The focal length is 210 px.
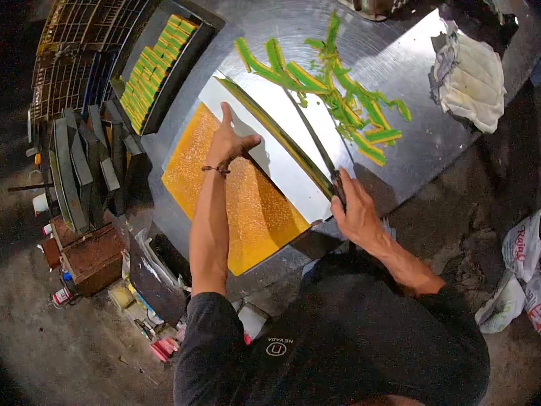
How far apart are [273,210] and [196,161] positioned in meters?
0.269

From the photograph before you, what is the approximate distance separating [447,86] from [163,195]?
0.898m

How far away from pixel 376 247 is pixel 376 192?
151 mm

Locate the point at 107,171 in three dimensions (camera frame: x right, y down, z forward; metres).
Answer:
(-0.628, -0.118, 0.610)

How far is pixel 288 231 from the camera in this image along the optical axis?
514 mm

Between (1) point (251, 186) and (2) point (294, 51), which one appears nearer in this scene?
(2) point (294, 51)

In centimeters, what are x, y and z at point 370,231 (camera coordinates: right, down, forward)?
(16.7, 4.8, 31.9)

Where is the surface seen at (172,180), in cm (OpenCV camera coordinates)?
(-33.3, -7.5, 64.5)

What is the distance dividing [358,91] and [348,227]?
0.276 metres

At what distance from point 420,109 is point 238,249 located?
595mm

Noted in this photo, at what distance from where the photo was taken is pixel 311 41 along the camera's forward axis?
35.6 cm

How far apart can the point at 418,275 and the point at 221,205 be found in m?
0.387

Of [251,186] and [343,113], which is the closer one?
[343,113]

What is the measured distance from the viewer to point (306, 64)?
382mm

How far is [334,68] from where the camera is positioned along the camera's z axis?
0.358 meters

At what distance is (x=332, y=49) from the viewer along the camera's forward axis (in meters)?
0.341

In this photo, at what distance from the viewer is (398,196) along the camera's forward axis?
0.402 meters

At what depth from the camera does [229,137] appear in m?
0.385

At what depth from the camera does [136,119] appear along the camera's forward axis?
561mm

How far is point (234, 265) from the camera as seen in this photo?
25.03 inches
